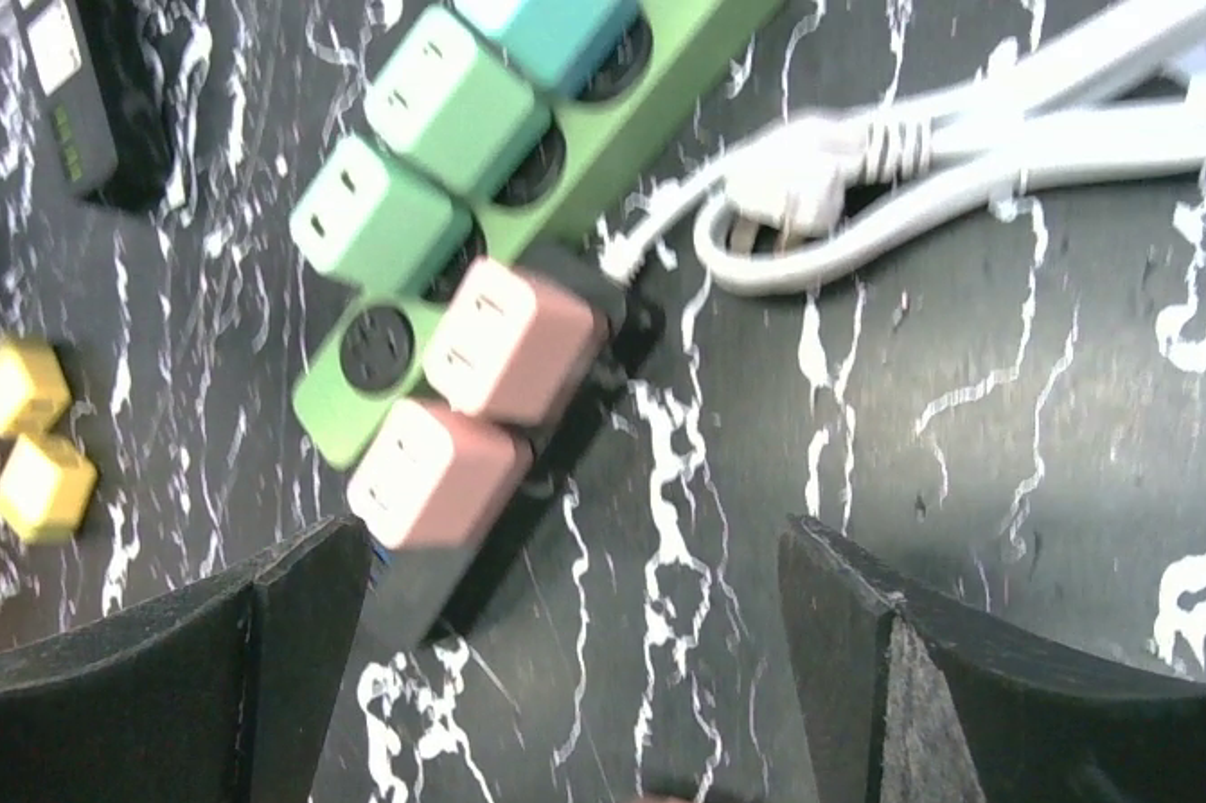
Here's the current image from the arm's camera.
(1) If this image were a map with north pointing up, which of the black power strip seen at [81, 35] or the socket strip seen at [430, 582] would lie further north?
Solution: The black power strip
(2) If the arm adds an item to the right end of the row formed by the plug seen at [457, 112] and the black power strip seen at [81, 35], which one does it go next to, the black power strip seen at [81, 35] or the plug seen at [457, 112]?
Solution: The plug
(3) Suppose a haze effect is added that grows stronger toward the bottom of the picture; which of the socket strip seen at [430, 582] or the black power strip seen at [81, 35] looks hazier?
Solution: The socket strip
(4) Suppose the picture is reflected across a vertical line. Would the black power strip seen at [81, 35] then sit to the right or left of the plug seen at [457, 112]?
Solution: Right
